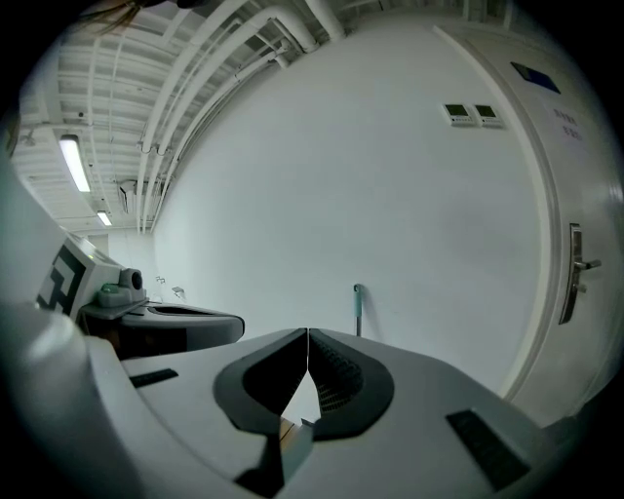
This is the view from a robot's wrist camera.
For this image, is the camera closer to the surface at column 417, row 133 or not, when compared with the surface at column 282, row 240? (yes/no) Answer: yes
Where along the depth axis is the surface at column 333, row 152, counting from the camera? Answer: 43.9 centimetres
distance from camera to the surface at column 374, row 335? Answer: 41.2 centimetres
